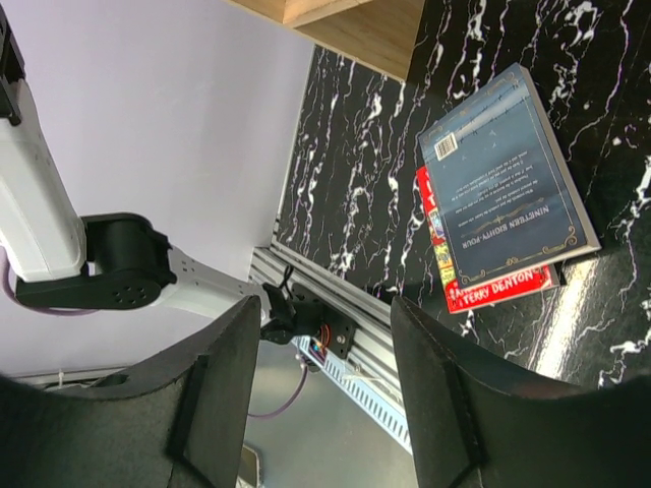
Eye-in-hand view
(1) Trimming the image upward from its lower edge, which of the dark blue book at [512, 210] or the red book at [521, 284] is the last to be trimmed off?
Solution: The dark blue book.
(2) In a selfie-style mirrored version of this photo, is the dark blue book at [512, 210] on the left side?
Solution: Yes.
